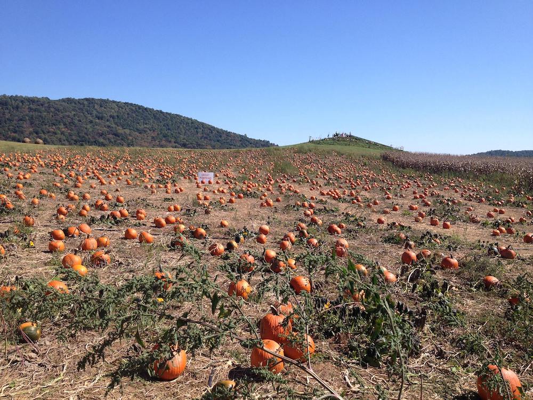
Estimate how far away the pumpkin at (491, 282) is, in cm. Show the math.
Edge pixels: (483, 282), (499, 282)
True size ~ 27.5 cm
Apparent size = 499 - 483 = 16 px
Focal length ~ 300 px
Depth = focal length * true size / apparent size = 300 * 27.5 / 16 = 515.6 cm
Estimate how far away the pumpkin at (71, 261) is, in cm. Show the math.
Edge pixels: (61, 261), (82, 261)
True size ~ 33.8 cm
Apparent size = 82 - 61 = 21 px
Depth = focal length * true size / apparent size = 300 * 33.8 / 21 = 482.9 cm
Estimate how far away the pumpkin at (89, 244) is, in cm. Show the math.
Edge pixels: (81, 244), (97, 244)
True size ~ 31.3 cm
Apparent size = 97 - 81 = 16 px
Depth = focal length * true size / apparent size = 300 * 31.3 / 16 = 586.9 cm
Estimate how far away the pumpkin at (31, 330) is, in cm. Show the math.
Edge pixels: (19, 332), (41, 332)
True size ~ 23.5 cm
Apparent size = 41 - 19 = 22 px
Depth = focal length * true size / apparent size = 300 * 23.5 / 22 = 320.5 cm
